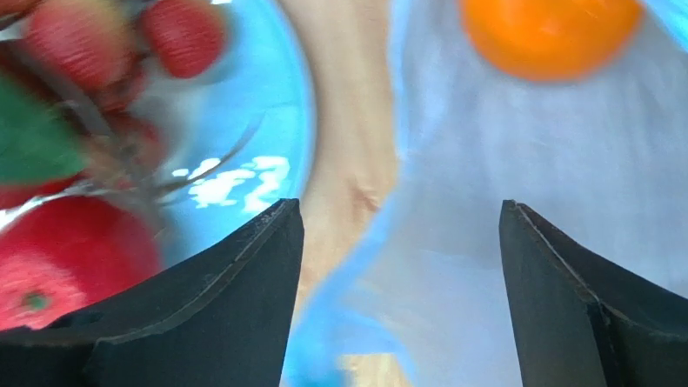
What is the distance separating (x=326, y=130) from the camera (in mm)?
298

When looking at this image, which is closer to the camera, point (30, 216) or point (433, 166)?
point (30, 216)

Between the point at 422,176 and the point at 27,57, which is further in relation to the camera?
the point at 422,176

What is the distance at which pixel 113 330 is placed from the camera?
7.1 cm

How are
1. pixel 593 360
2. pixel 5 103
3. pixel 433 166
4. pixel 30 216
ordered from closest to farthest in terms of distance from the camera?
pixel 593 360 → pixel 5 103 → pixel 30 216 → pixel 433 166

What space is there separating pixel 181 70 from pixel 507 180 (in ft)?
0.57

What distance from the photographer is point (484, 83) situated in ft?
0.94

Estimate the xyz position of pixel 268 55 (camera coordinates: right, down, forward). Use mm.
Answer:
(-37, -70, 282)

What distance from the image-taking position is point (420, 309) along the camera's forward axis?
0.32m

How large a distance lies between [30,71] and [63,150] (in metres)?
0.03

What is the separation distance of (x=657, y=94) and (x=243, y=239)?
25.7 cm

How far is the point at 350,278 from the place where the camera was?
320mm

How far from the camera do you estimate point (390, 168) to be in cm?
30.1

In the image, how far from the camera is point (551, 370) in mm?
99

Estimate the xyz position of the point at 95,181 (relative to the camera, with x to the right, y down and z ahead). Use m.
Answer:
(-0.114, -0.006, 0.272)

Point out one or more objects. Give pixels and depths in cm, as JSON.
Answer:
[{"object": "plate", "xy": [271, 85], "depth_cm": 28.6}]

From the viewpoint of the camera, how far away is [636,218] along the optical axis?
301 mm

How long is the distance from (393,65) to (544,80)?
0.08 metres
